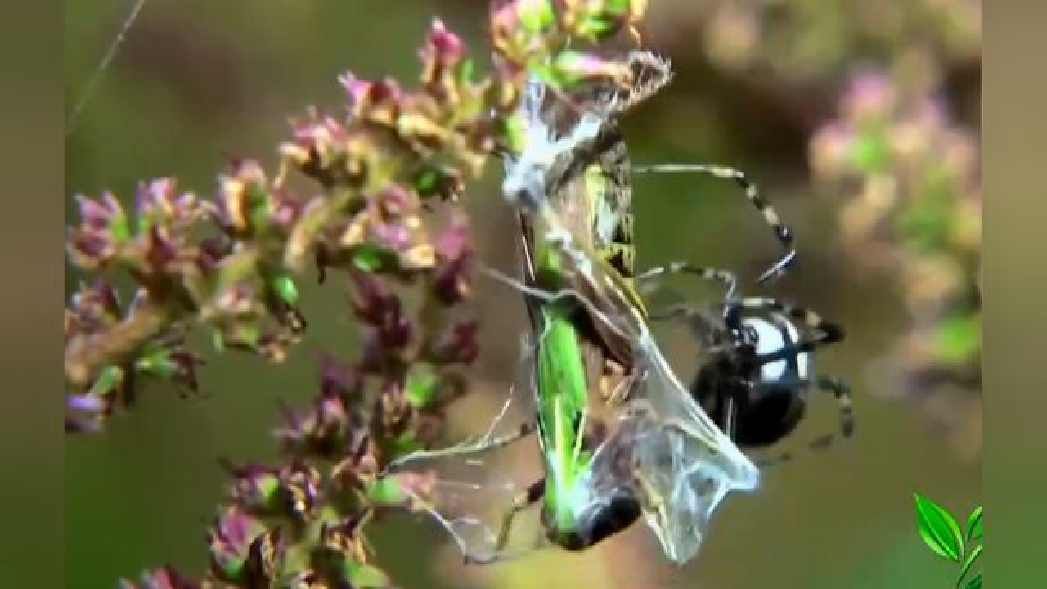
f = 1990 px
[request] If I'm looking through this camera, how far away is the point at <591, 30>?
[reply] 13.3 cm.
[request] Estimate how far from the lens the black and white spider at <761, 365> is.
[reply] 13.5 cm.
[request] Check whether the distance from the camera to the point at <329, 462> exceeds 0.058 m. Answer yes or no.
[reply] Yes.
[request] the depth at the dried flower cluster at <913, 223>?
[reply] 13.5 cm.
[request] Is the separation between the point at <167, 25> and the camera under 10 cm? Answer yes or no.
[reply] No.
